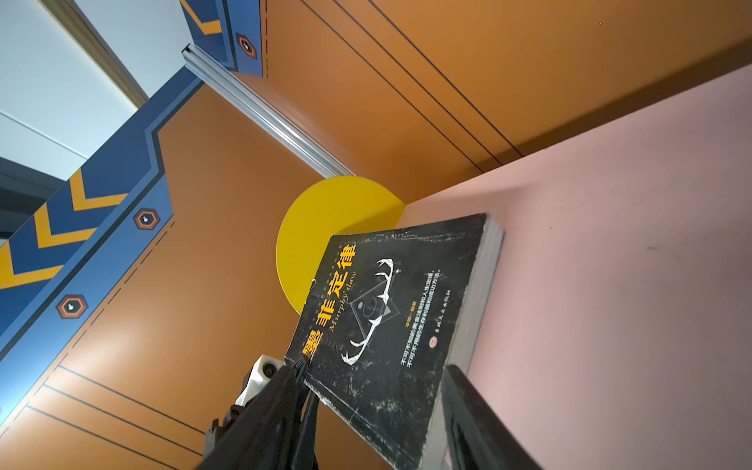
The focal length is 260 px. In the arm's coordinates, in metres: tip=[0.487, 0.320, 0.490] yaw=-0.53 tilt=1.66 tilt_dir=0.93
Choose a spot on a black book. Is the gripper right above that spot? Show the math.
Black book: at (395, 302)
Spot straight below the gripper: (495, 466)
Gap right in the picture ≈ -0.011 m
Gap up in the picture ≈ 0.093 m
Picture right, in the arm's axes = (cos(yaw), sin(yaw)) = (cos(-0.53), sin(-0.53)) = (0.863, -0.506)
Picture up, in the arm's axes = (-sin(yaw), cos(yaw)) = (0.506, 0.863)
Move = gap right · picture right + gap up · picture up = -0.011 · (0.863, -0.506) + 0.093 · (0.506, 0.863) = (0.038, 0.086) m
New position = tip + move = (0.487, 0.320) + (0.038, 0.086) = (0.525, 0.406) m
Length of the move = √(0.038² + 0.086²) = 0.094 m
Lined up (within 0.02 m)? 0.094 ≥ 0.02, so no
